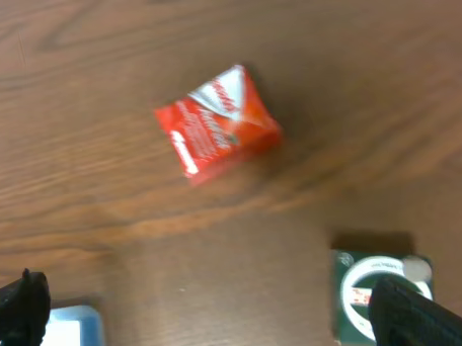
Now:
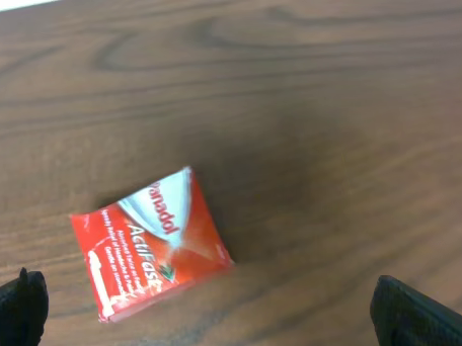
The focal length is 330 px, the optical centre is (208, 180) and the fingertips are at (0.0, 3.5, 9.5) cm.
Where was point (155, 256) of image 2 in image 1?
[222, 128]
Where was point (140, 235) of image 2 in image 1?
[209, 115]
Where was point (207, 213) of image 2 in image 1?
[257, 96]
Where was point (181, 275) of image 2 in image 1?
[243, 140]
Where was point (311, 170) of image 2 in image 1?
[339, 60]
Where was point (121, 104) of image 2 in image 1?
[176, 29]
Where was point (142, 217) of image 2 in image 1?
[209, 102]
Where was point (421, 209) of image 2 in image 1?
[436, 81]
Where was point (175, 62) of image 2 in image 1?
out of view
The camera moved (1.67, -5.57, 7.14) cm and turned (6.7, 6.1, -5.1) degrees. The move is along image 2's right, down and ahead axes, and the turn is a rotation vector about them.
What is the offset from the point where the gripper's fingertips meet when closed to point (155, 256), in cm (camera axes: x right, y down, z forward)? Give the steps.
Same point in image 1: (222, 128)
Lens distortion: small
Corrected for the turn = (222, 128) rotated by (-6.7, -6.1, 5.1) degrees = (190, 167)
Disparity in y = 167 - 256 = -89 px
Pixels from centre = 167 - 180 = -13 px
Depth = (focal length * move down - pixels from centre * move ahead) / disparity = (330 * (-5.57) - (-13) * 7.14) / (-89) = (-1838.1 - (-92.82)) / (-89) = -1745.28 / (-89) = 19.6 cm
Right of the camera = (x - centre x) * depth / focal length = (155 - 208) * 19.6 / 330 = -3.1 cm
Down from the camera = (y - centre y) * depth / focal length = (256 - 180) * 19.6 / 330 = 4.5 cm
Offset = (right, down, depth) - fingertips = (-3.1, 4.5, 19.6) - (0.0, 3.5, 9.5) = (-3.1, 1.0, 10.1) cm
Between the fingers? no
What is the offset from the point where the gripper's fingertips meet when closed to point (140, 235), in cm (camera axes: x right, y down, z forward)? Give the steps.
Same point in image 1: (209, 115)
Lens distortion: small
Corrected for the turn = (209, 115) rotated by (-6.7, -6.1, 5.1) degrees = (178, 153)
Disparity in y = 153 - 235 = -82 px
Pixels from centre = 153 - 180 = -27 px
Depth = (focal length * move down - pixels from centre * move ahead) / disparity = (330 * (-5.57) - (-27) * 7.14) / (-82) = (-1838.1 - (-192.78)) / (-82) = -1645.32 / (-82) = 20.1 cm
Right of the camera = (x - centre x) * depth / focal length = (140 - 208) * 20.1 / 330 = -4.1 cm
Down from the camera = (y - centre y) * depth / focal length = (235 - 180) * 20.1 / 330 = 3.4 cm
Offset = (right, down, depth) - fingertips = (-4.1, 3.4, 20.1) - (0.0, 3.5, 9.5) = (-4.1, -0.1, 10.6) cm
Between the fingers? no
